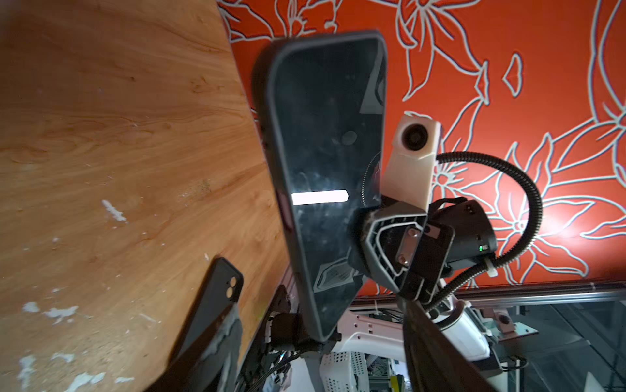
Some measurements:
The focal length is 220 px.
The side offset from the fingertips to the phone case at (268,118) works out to 1.4 centimeters left.
